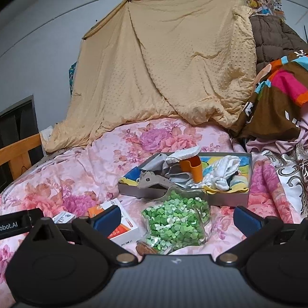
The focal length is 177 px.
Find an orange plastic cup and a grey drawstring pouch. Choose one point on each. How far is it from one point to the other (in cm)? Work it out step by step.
Orange plastic cup: pixel (195, 169), depth ~ 40.3 cm
Grey drawstring pouch: pixel (151, 181), depth ~ 39.5 cm
Difference in the image plane ~ 10.4 cm
Depth difference = 40.3 - 39.5 = 0.8 cm
Distance = sqrt(difference in the image plane**2 + depth difference**2) = sqrt(10.4**2 + 0.8**2) = 10.4 cm
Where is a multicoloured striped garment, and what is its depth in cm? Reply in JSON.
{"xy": [288, 87], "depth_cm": 45.1}
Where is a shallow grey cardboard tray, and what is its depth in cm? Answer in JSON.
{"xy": [230, 199], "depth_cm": 35.7}
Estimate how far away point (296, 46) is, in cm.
61.4
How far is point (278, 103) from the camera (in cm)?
47.7
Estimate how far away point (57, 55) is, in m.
1.05
